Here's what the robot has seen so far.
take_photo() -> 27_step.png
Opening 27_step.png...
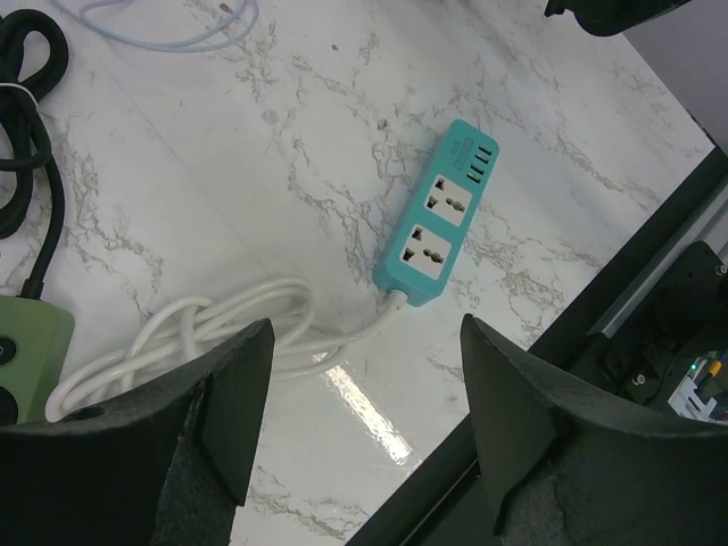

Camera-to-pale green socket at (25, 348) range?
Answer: 24.4 cm
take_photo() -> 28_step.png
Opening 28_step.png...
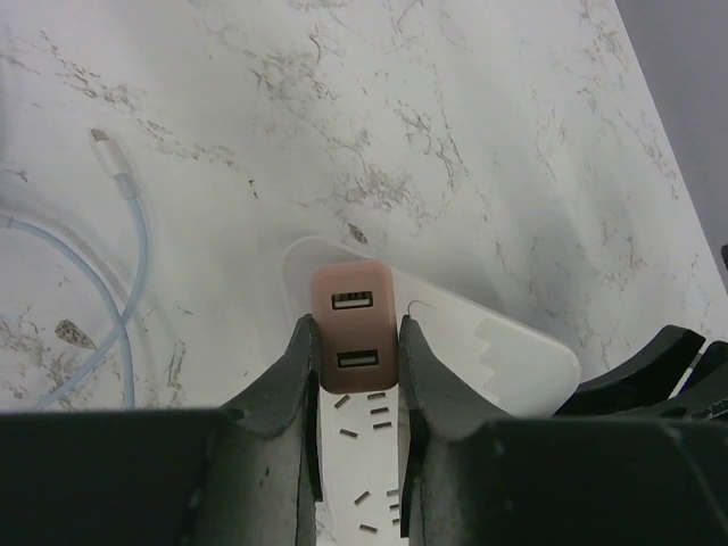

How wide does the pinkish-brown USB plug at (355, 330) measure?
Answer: 2.3 cm
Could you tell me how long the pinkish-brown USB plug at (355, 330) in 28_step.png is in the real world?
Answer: 3.9 cm
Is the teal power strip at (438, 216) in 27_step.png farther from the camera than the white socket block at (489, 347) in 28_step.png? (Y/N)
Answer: Y
